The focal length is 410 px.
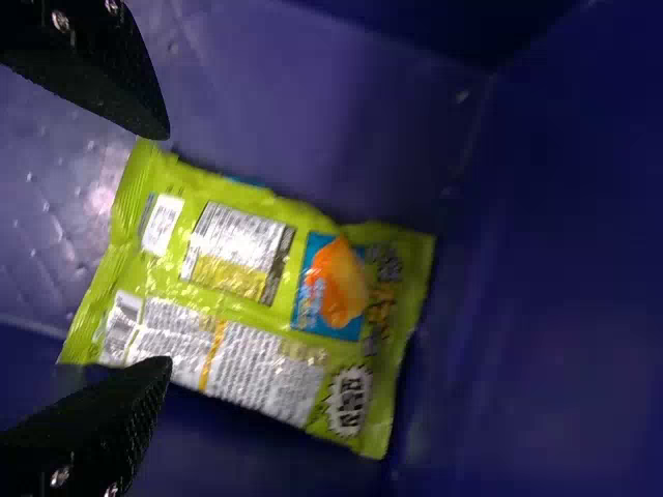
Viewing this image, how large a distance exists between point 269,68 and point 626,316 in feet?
0.963

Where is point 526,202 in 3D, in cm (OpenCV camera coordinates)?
(10.9, -2.5, 23.2)

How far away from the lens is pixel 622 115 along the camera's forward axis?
0.594 ft

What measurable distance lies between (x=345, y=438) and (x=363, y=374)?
4.8 cm

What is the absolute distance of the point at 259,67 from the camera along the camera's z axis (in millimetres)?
327

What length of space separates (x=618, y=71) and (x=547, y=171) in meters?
0.055

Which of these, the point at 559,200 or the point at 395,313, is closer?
the point at 559,200

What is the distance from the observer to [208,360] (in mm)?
274

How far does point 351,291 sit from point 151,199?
0.154m

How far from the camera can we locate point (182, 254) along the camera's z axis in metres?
0.276

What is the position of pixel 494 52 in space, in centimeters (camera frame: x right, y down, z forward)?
(12.0, -14.8, 30.8)

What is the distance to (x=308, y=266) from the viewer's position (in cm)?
28.0

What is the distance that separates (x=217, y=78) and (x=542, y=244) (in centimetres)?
26.9

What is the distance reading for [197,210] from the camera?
282 millimetres

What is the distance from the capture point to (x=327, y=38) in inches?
12.95

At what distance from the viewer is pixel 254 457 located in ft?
0.902

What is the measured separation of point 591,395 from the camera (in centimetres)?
15.5

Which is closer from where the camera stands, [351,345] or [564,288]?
[564,288]

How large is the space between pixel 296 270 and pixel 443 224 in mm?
129

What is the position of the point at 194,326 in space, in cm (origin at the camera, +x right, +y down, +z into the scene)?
(-9.6, 5.5, 27.5)

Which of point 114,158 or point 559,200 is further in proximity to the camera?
point 114,158
